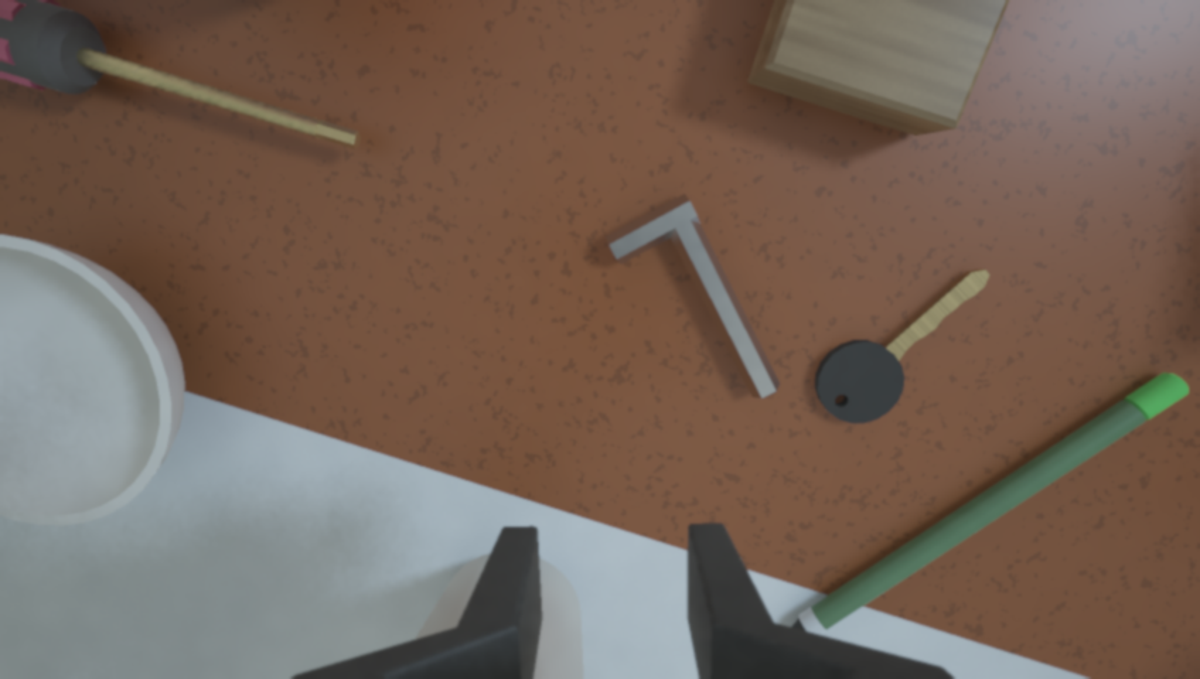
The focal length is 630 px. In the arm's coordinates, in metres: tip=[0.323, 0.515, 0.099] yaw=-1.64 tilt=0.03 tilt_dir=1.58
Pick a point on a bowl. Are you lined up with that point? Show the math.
Bowl: at (79, 386)
Spot straight below the gripper: (618, 392)
Gap right in the image ~ -0.164 m
Gap up in the image ~ 0.006 m
Image right, in the arm's axes = (cos(yaw), sin(yaw)) = (cos(-1.64), sin(-1.64)) = (-0.069, -0.998)
Image up, in the arm's axes = (-sin(yaw), cos(yaw)) = (0.998, -0.069)
Move = gap right * image right + gap up * image up = -0.164 * (-0.069, -0.998) + 0.006 * (0.998, -0.069) = (0.017, 0.163) m
New position = tip + move = (0.323, 0.515) + (0.017, 0.163) = (0.340, 0.678) m
Length of the move = sqrt(0.017**2 + 0.163**2) = 0.164 m
Lined up (within 0.02 m)? 0.164 >= 0.02, so no
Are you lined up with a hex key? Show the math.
Hex key: at (706, 282)
Spot straight below the gripper: (618, 392)
Gap right in the image ~ 0.026 m
Gap up in the image ~ 0.035 m
Image right, in the arm's axes = (cos(yaw), sin(yaw)) = (cos(-1.64), sin(-1.64)) = (-0.069, -0.998)
Image up, in the arm's axes = (-sin(yaw), cos(yaw)) = (0.998, -0.069)
Move = gap right * image right + gap up * image up = 0.026 * (-0.069, -0.998) + 0.035 * (0.998, -0.069) = (0.033, -0.028) m
New position = tip + move = (0.323, 0.515) + (0.033, -0.028) = (0.356, 0.487) m
Length of the move = sqrt(0.033**2 + (-0.028)**2) = 0.043 m
Lined up (within 0.02 m)? 0.043 >= 0.02, so no
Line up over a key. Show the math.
Key: at (880, 365)
Spot straight below the gripper: (618, 392)
Gap right in the image ~ 0.077 m
Gap up in the image ~ 0.008 m
Image right, in the arm's axes = (cos(yaw), sin(yaw)) = (cos(-1.64), sin(-1.64)) = (-0.069, -0.998)
Image up, in the arm's axes = (-sin(yaw), cos(yaw)) = (0.998, -0.069)
Move = gap right * image right + gap up * image up = 0.077 * (-0.069, -0.998) + 0.008 * (0.998, -0.069) = (0.003, -0.077) m
New position = tip + move = (0.323, 0.515) + (0.003, -0.077) = (0.326, 0.438) m
Length of the move = sqrt(0.003**2 + (-0.077)**2) = 0.077 m
Lined up to begin with (within 0.02 m)? 0.077 >= 0.02, so no
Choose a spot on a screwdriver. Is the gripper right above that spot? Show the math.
Screwdriver: at (81, 60)
Spot straight below the gripper: (618, 392)
Gap right in the image ~ -0.135 m
Gap up in the image ~ 0.096 m
Image right, in the arm's axes = (cos(yaw), sin(yaw)) = (cos(-1.64), sin(-1.64)) = (-0.069, -0.998)
Image up, in the arm's axes = (-sin(yaw), cos(yaw)) = (0.998, -0.069)
Move = gap right * image right + gap up * image up = -0.135 * (-0.069, -0.998) + 0.096 * (0.998, -0.069) = (0.105, 0.128) m
New position = tip + move = (0.323, 0.515) + (0.105, 0.128) = (0.428, 0.643) m
Length of the move = sqrt(0.105**2 + 0.128**2) = 0.166 m
Lined up (within 0.02 m)? 0.166 >= 0.02, so no
